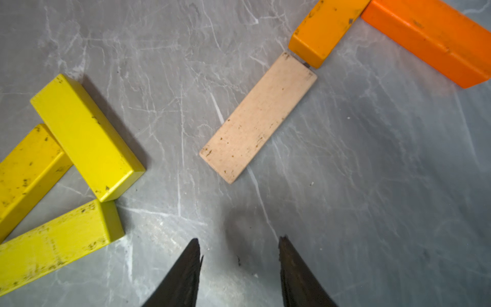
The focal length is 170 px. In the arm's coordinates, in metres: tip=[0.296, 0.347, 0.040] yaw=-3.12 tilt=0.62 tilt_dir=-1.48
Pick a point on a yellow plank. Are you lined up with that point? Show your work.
Yellow plank: pixel (110, 167)
Going straight down, the gripper lands at: (243, 233)
Offset right in the image: about -0.090 m
Offset up in the image: about 0.042 m
Image right, in the arm's axes = (cos(yaw), sin(yaw)) = (cos(-3.12), sin(-3.12)) = (-1.000, -0.022)
Image up, in the arm's axes = (-sin(yaw), cos(yaw)) = (0.022, -1.000)
Move = offset right * image right + offset up * image up = -0.090 * (-1.000, -0.022) + 0.042 * (0.022, -1.000) = (0.091, -0.040) m
New position = tip + move = (0.296, 0.347) + (0.091, -0.040) = (0.387, 0.307) m
Length of the move = sqrt(0.091^2 + (-0.040)^2) = 0.099 m
Lined up (within 0.02 m)? 0.099 >= 0.02, so no
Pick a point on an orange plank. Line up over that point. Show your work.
Orange plank: pixel (425, 26)
Going straight down, the gripper lands at: (243, 233)
Offset right in the image: about 0.127 m
Offset up in the image: about 0.135 m
Image right, in the arm's axes = (cos(yaw), sin(yaw)) = (cos(-3.12), sin(-3.12)) = (-1.000, -0.022)
Image up, in the arm's axes = (-sin(yaw), cos(yaw)) = (0.022, -1.000)
Move = offset right * image right + offset up * image up = 0.127 * (-1.000, -0.022) + 0.135 * (0.022, -1.000) = (-0.124, -0.138) m
New position = tip + move = (0.296, 0.347) + (-0.124, -0.138) = (0.172, 0.209) m
Length of the move = sqrt((-0.124)^2 + (-0.138)^2) = 0.186 m
Lined up to begin with (within 0.02 m)? 0.186 >= 0.02, so no
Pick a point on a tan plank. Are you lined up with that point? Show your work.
Tan plank: pixel (271, 99)
Going straight down, the gripper lands at: (243, 233)
Offset right in the image: about 0.019 m
Offset up in the image: about 0.086 m
Image right, in the arm's axes = (cos(yaw), sin(yaw)) = (cos(-3.12), sin(-3.12)) = (-1.000, -0.022)
Image up, in the arm's axes = (-sin(yaw), cos(yaw)) = (0.022, -1.000)
Move = offset right * image right + offset up * image up = 0.019 * (-1.000, -0.022) + 0.086 * (0.022, -1.000) = (-0.017, -0.086) m
New position = tip + move = (0.296, 0.347) + (-0.017, -0.086) = (0.279, 0.261) m
Length of the move = sqrt((-0.017)^2 + (-0.086)^2) = 0.088 m
Lined up (within 0.02 m)? 0.088 >= 0.02, so no
